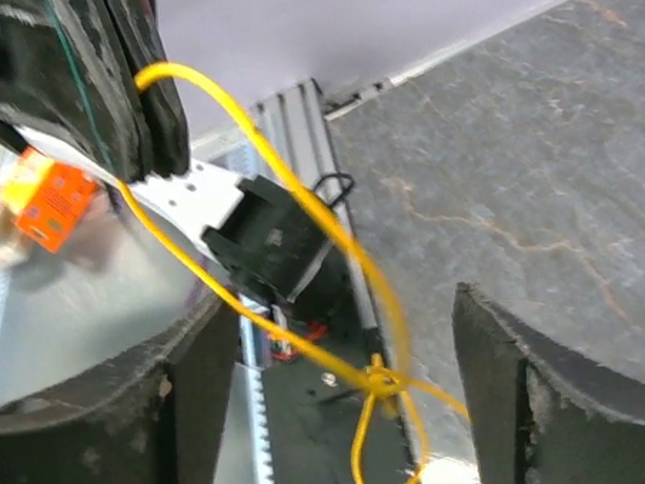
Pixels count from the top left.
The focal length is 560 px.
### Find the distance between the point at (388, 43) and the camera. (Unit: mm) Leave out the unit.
680

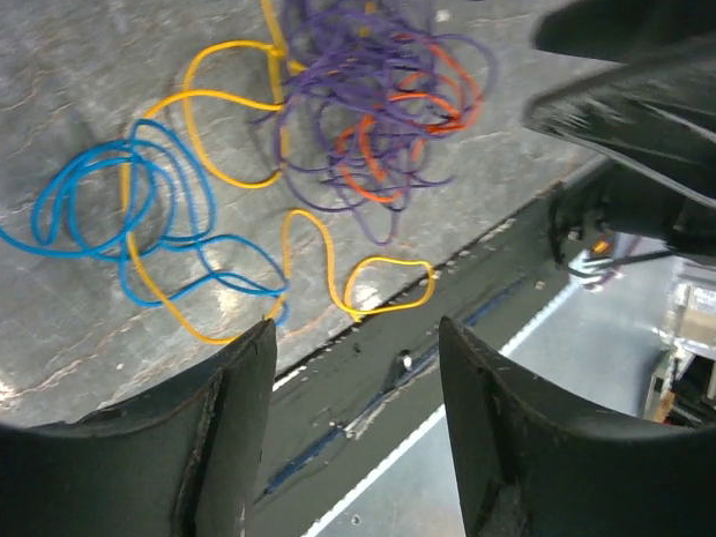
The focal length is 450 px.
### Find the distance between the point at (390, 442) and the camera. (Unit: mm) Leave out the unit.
325

